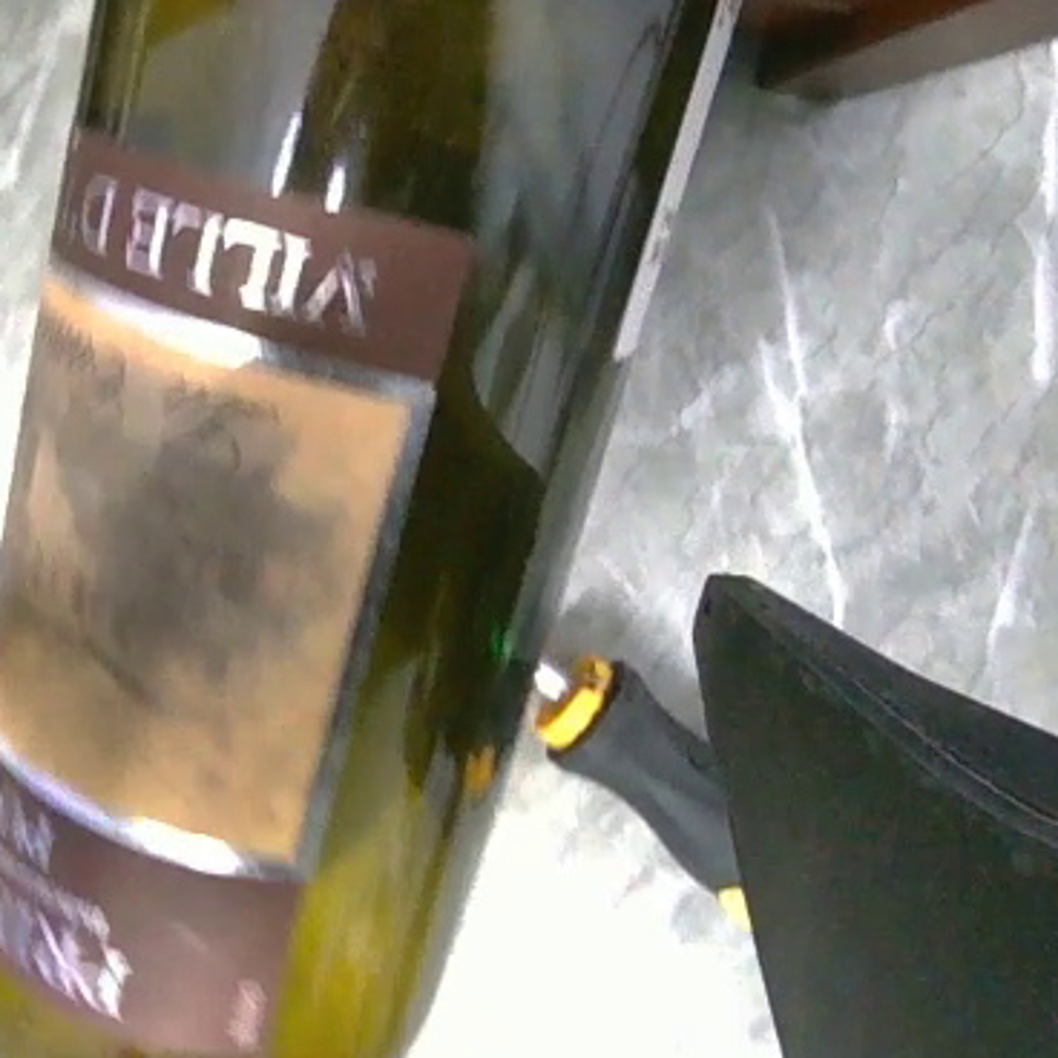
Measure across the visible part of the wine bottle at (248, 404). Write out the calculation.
Real span ≈ 6.5 cm
Edge pixels: (33, 353), (589, 485)
Span in the image = √((589 - 33)² + (485 - 353)²) = 571 px
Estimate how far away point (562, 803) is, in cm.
22.5
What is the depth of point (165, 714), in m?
0.137
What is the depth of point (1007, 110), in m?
0.208
